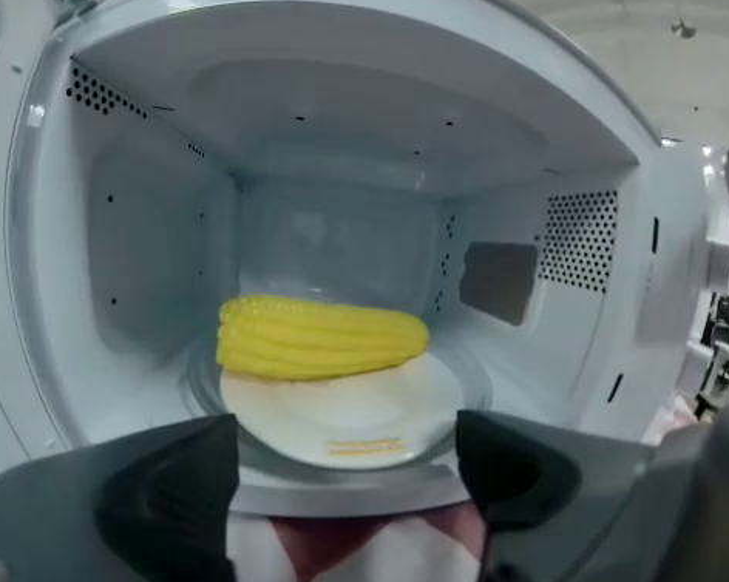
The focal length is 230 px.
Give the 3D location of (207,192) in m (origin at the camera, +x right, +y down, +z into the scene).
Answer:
(-0.157, -0.103, 0.197)

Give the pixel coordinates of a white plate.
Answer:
(348, 425)

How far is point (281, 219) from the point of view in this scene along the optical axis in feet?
0.967

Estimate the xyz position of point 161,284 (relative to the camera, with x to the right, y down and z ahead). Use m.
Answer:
(-0.153, -0.006, 0.140)

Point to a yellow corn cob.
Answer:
(322, 340)

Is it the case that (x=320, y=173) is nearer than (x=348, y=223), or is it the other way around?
(x=320, y=173)

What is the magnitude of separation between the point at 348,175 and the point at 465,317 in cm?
21.8

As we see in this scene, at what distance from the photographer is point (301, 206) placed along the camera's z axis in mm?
296

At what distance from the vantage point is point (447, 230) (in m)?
0.319

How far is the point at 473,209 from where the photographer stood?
0.866 ft

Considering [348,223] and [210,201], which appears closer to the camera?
[210,201]

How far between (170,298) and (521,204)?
0.313 metres

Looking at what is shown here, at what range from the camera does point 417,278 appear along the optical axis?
349 millimetres

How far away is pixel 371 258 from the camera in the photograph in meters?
0.330

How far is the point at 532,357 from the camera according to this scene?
15.8 centimetres

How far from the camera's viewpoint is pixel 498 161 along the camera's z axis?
169 mm

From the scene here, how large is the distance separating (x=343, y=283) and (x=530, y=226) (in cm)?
23.5

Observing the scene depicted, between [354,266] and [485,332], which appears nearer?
[485,332]

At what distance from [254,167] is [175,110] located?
14.0cm
